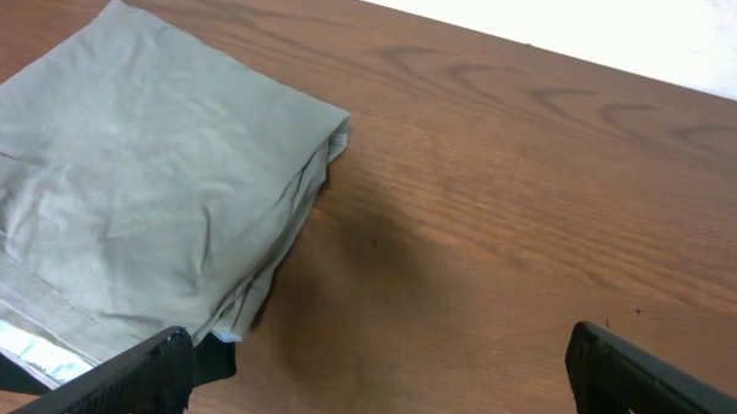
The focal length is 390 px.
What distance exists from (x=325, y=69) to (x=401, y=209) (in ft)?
0.660

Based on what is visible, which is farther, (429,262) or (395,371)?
(429,262)

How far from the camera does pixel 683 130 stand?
50.4cm

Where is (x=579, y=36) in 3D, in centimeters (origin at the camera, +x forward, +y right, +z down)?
(52.3, 28.5, -23.1)

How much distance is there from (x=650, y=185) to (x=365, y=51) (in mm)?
373

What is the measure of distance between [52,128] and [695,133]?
689 mm

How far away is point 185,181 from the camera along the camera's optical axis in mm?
271

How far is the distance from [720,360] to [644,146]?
0.252m

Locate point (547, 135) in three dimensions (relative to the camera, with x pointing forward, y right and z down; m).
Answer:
(0.460, 0.212, -0.084)

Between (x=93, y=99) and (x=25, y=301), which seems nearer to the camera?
(x=25, y=301)

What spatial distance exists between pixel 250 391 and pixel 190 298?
0.304ft

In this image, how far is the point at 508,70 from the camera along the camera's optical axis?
0.511 meters

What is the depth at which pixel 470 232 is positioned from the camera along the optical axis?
0.375 meters

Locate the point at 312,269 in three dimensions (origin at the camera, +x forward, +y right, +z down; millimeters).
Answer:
(331, -47, 53)

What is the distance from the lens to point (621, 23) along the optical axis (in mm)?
498

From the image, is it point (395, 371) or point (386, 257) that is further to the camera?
point (386, 257)

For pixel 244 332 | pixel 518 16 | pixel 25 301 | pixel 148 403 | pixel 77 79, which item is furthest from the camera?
pixel 518 16

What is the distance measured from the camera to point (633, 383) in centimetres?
6.9

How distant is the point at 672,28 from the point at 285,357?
600 millimetres

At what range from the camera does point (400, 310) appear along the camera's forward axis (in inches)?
12.77

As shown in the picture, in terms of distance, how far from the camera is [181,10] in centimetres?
47.6

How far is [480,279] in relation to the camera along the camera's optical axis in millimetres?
350

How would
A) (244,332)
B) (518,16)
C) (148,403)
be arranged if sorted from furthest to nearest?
(518,16), (244,332), (148,403)
